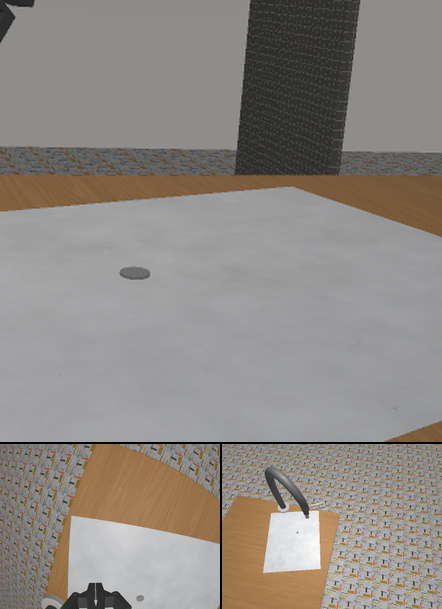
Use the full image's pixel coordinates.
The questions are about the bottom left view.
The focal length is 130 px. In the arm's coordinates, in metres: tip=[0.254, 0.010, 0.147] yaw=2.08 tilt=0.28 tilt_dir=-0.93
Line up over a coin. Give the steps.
Coin: at (140, 598)
Going straight down, the gripper lands at: (108, 558)
Gap right in the picture ~ 0.076 m
Gap up in the picture ~ -0.095 m
Picture right, in the arm's axes = (cos(yaw), sin(yaw)) = (cos(2.08), sin(2.08)) = (-0.487, 0.873)
Picture up, in the arm's axes = (-sin(yaw), cos(yaw)) = (-0.873, -0.487)
Move = gap right * picture right + gap up * picture up = 0.076 * (-0.487, 0.873) + (-0.095) * (-0.873, -0.487) = (0.046, 0.113) m
Goal = tip + move = (0.254, 0.010) + (0.046, 0.113) = (0.300, 0.123) m
Distance to move = sqrt(0.046**2 + 0.113**2) = 0.122 m
Lined up already (within 0.02 m)? 0.122 >= 0.02, so no
